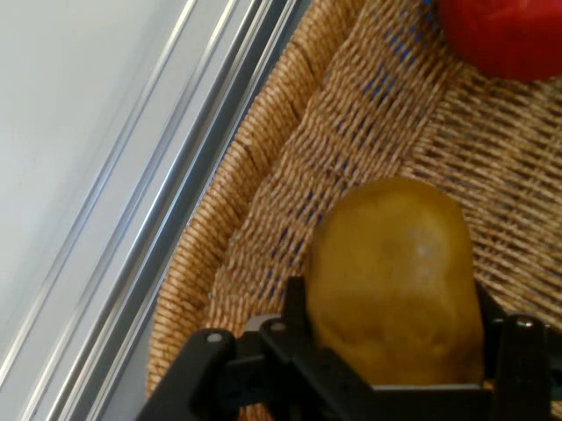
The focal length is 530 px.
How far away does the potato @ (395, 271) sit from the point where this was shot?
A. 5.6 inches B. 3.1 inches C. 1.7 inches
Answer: A
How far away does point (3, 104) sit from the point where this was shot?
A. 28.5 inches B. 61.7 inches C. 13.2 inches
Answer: C
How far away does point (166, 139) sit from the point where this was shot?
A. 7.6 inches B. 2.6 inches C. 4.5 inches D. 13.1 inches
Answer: D
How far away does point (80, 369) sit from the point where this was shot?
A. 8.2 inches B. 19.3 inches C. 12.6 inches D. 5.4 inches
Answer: C
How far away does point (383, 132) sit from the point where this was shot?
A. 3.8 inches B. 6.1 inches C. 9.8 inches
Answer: C
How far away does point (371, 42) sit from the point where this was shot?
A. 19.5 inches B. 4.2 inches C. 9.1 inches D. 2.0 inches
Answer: C
